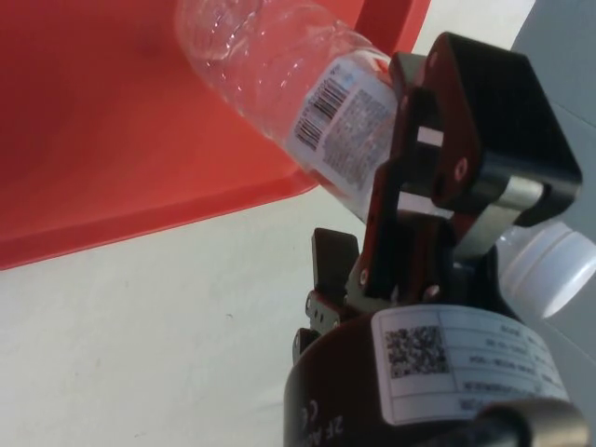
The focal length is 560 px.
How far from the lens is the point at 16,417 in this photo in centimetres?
42.7

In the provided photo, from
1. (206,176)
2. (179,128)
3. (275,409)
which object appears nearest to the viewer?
(179,128)

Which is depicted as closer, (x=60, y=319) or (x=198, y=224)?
(x=60, y=319)

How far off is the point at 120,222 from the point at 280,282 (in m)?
0.235

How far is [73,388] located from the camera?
0.451 meters

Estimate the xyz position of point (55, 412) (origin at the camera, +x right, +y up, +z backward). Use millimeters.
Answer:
(-195, -142, -456)

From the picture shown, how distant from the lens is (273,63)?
22.6 centimetres

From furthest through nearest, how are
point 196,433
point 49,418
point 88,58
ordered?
point 196,433 > point 49,418 > point 88,58

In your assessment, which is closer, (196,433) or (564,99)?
(196,433)

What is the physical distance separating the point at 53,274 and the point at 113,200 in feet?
0.206

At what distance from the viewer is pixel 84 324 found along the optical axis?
1.346 ft

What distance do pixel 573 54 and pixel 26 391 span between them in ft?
3.311

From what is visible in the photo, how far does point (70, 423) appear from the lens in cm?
48.0

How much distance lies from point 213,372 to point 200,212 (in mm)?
260

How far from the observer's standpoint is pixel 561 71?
1.042 m

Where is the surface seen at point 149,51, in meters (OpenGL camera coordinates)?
(-0.078, 0.095, -0.297)

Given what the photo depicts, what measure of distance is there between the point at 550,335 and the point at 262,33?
4.085ft

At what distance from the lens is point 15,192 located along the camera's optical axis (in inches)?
11.82

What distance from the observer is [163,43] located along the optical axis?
29.9 centimetres

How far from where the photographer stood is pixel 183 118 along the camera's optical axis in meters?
0.341

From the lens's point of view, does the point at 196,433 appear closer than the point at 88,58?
No

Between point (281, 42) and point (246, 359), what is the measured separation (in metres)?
0.457

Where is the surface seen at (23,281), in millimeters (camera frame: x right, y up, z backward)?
(-167, -29, -347)
